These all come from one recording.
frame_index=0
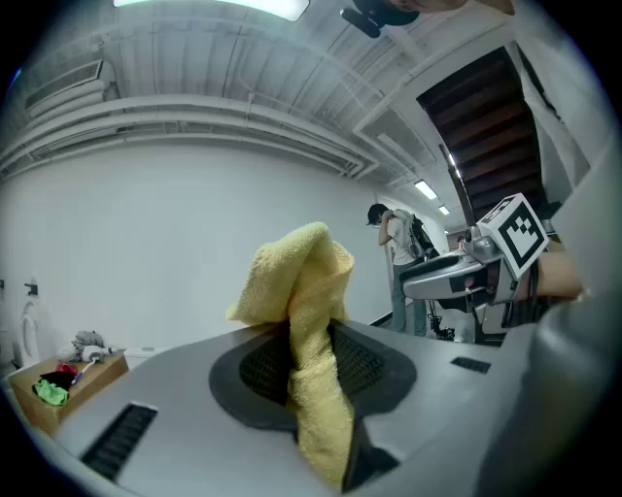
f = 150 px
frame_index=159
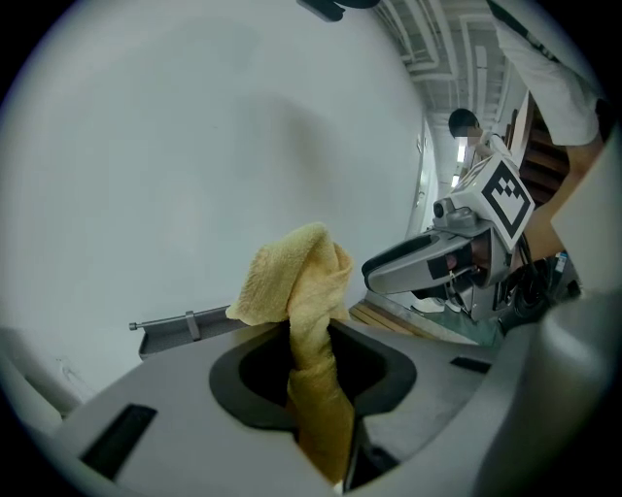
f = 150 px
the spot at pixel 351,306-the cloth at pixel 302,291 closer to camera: cloth at pixel 302,291
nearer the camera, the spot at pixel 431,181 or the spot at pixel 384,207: spot at pixel 384,207
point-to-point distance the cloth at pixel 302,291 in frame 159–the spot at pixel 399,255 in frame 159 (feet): 0.5
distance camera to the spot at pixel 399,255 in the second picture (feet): 0.6
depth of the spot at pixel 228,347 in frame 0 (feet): 0.2
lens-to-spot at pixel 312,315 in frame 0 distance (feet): 0.3
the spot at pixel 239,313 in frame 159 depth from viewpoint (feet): 0.3
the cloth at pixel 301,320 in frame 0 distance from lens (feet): 0.3
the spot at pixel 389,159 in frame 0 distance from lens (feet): 6.3
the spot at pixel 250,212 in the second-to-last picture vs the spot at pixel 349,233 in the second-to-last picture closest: spot at pixel 250,212 in the second-to-last picture
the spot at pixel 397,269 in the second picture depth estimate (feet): 0.4
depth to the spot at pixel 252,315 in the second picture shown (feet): 0.3
